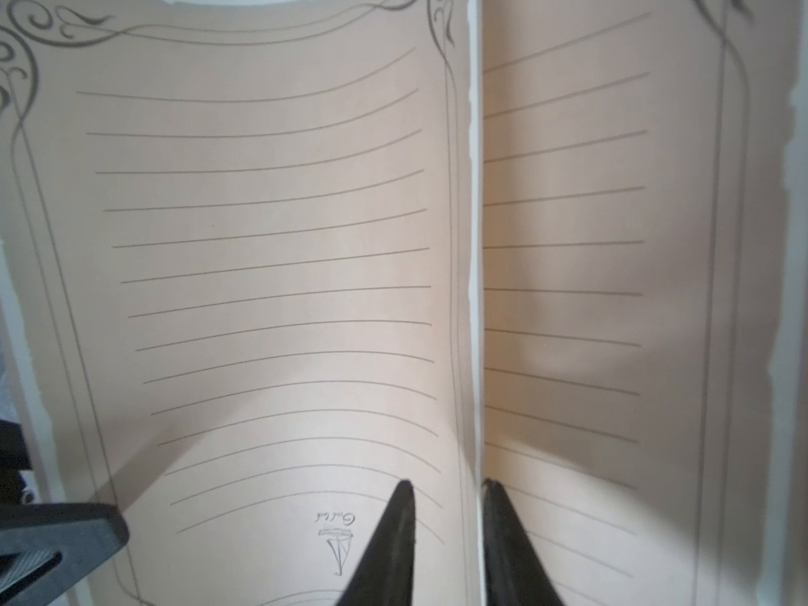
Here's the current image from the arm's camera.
Q1. Which way is the top sheet @ (x=281, y=251) from the fingertips, left or right, and how far?
A1. 64 mm to the left

Q2. Along the gripper's pointing direction, how far is the fingertip plane from the top sheet @ (x=281, y=251)?
A2. 63 mm

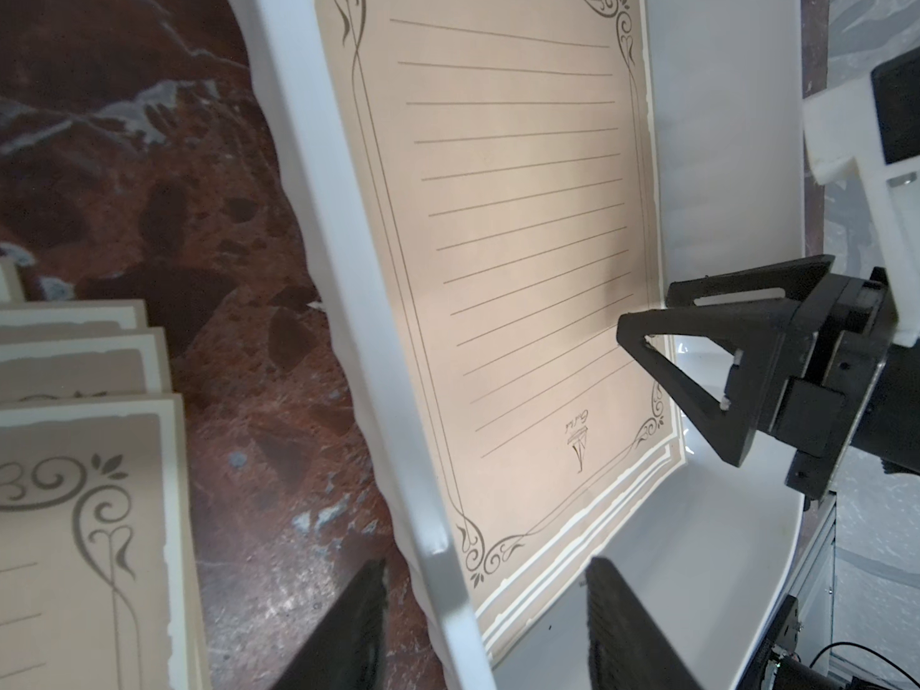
Q3. Which way is the box @ (x=728, y=133) from the fingertips, left or right, and how far?
A3. 131 mm to the right

Q4. Along the gripper's pointing direction, how far is the fingertip plane from the box @ (x=728, y=133)?
A4. 188 mm

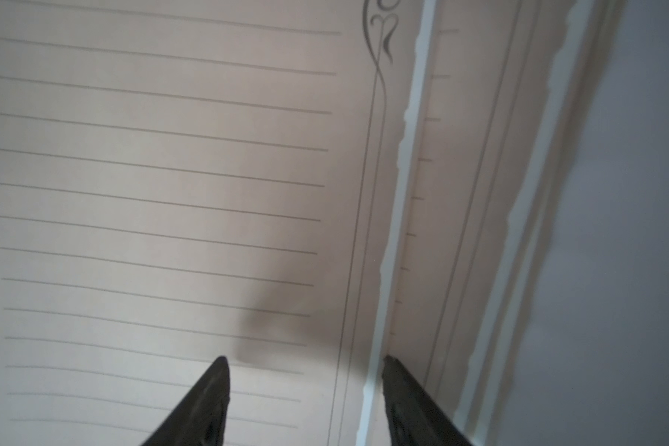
Q5. Which way is the top stationery paper @ (x=157, y=185) from the fingertips, left or right, and how far?
A5. 55 mm to the left

Q6. Along the gripper's pointing direction, how far is the fingertip plane from the top stationery paper @ (x=157, y=185)?
A6. 25 mm

